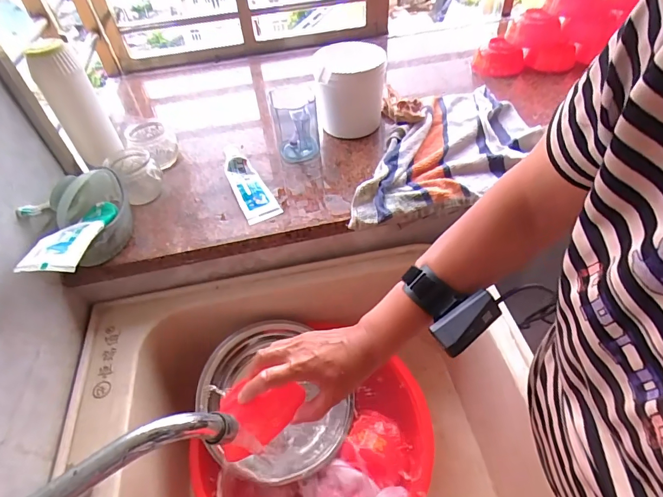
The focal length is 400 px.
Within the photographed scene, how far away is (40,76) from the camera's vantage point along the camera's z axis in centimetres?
52.9

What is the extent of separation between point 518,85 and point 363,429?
73.3 centimetres

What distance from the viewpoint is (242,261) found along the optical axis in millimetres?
602

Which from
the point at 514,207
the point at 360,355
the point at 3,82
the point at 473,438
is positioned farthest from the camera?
the point at 473,438

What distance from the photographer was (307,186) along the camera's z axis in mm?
640

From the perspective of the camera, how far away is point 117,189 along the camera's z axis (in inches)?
22.73

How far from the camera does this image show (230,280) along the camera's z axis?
0.613 m

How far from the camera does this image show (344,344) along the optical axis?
1.400 feet

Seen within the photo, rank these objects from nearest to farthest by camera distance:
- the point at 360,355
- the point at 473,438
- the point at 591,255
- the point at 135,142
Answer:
the point at 591,255 < the point at 360,355 < the point at 473,438 < the point at 135,142

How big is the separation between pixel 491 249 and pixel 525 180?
0.071 metres

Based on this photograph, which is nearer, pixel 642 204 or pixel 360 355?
pixel 642 204

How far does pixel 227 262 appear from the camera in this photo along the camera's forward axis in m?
0.594

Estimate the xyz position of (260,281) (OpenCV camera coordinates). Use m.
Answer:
(-0.110, 0.051, 0.624)

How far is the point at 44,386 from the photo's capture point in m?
0.482

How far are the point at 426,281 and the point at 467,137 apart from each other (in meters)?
0.377

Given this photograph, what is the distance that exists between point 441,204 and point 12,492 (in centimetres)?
60.3

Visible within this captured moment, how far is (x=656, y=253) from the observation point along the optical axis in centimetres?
20.6

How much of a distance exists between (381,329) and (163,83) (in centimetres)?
92.3

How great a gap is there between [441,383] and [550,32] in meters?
0.761

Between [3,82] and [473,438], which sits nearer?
[3,82]

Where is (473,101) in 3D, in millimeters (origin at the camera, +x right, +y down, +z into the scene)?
(273, -284, 776)

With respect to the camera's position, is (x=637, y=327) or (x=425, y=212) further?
(x=425, y=212)

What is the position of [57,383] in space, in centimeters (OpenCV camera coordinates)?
(-34.7, 17.1, 51.0)
